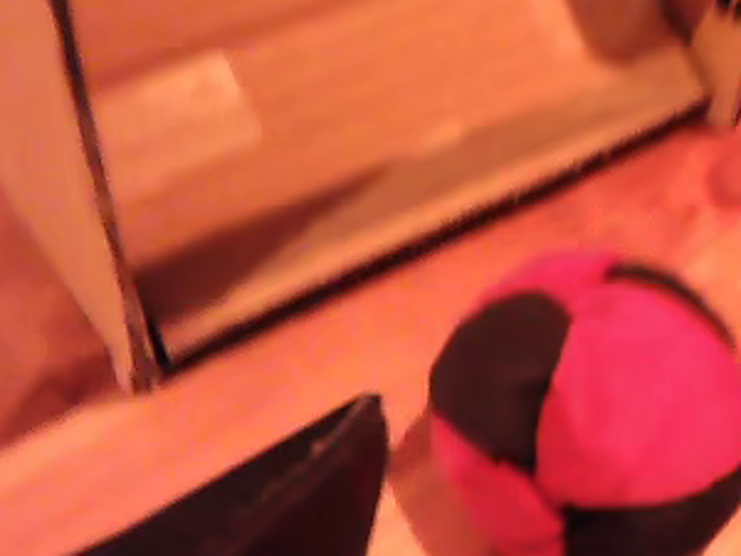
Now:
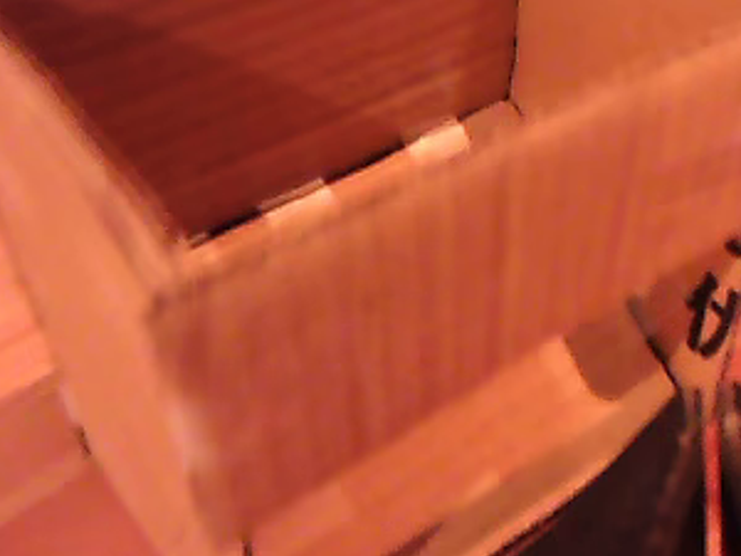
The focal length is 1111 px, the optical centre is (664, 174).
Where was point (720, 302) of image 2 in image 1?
out of view
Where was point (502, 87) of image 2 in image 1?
out of view
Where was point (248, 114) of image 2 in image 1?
out of view
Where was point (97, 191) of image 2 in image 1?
out of view
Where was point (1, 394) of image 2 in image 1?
out of view
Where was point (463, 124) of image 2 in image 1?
out of view
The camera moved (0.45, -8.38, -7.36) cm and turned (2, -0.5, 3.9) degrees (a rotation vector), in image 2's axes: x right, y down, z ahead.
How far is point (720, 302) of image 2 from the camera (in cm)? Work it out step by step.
Same point in image 1: out of view, so can't triangulate
Depth ≈ 31.8 cm
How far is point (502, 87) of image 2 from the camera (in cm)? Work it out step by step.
Same point in image 1: out of view, so can't triangulate
Depth ≈ 34.6 cm
